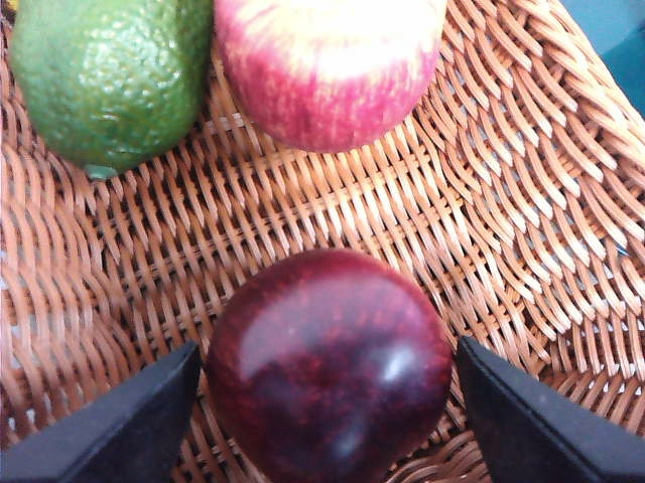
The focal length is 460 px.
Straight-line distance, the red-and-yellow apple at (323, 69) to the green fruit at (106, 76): 2.4 in.
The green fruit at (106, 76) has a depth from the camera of 4.9 in.
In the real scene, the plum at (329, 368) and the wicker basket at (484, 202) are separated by 4.0 in, point to point.
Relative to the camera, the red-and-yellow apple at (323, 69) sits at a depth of 4.6 in.
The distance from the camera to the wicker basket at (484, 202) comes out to 6.7 in.
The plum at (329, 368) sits 3.9 in from the camera.
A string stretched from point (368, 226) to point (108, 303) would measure 3.7 in.
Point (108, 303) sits 6.0 in from the camera.
